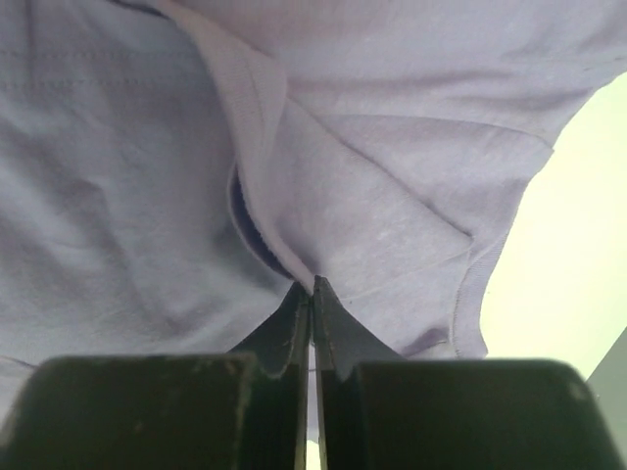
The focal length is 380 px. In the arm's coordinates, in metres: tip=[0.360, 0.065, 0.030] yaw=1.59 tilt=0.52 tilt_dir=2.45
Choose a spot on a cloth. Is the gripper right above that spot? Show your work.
Cloth: at (201, 156)
Spot straight below the gripper: (302, 273)
Offset right in the image ~ -0.033 m
Offset up in the image ~ 0.052 m
Image right, in the arm's axes = (cos(yaw), sin(yaw)) = (cos(1.59), sin(1.59)) = (-0.019, 1.000)
Image up, in the arm's axes = (-sin(yaw), cos(yaw)) = (-1.000, -0.019)
Move = offset right * image right + offset up * image up = -0.033 * (-0.019, 1.000) + 0.052 * (-1.000, -0.019) = (-0.051, -0.034) m
Goal = tip + move = (0.360, 0.065) + (-0.051, -0.034) = (0.309, 0.031) m
Length of the move = sqrt((-0.051)**2 + (-0.034)**2) = 0.061 m
Lined up (within 0.02 m)? 0.061 >= 0.02, so no
